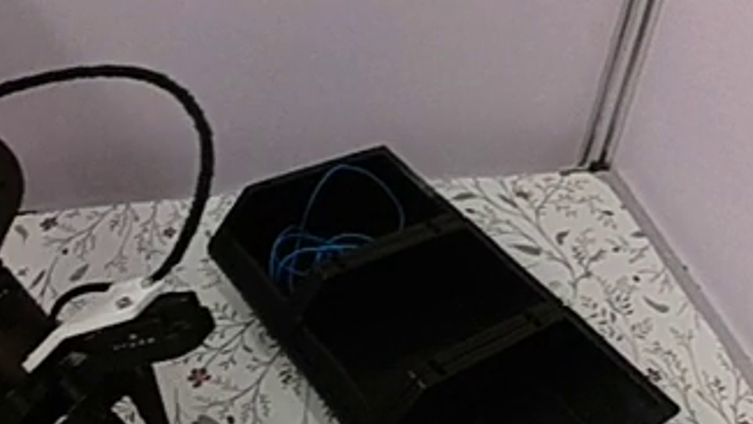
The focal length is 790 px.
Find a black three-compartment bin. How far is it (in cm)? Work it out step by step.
Position in the image: (499, 413)
Edges: (336, 416), (520, 267)
Size in the image = √((520 − 336)² + (416 − 267)²) = 237 px
Physical size ≈ 18.3 cm
Depth = focal length × physical size / size in the image = 790 × 18.3 / 237 = 61.0 cm
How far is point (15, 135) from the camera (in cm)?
69.0
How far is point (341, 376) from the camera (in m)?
0.551
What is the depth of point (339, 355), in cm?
61.5
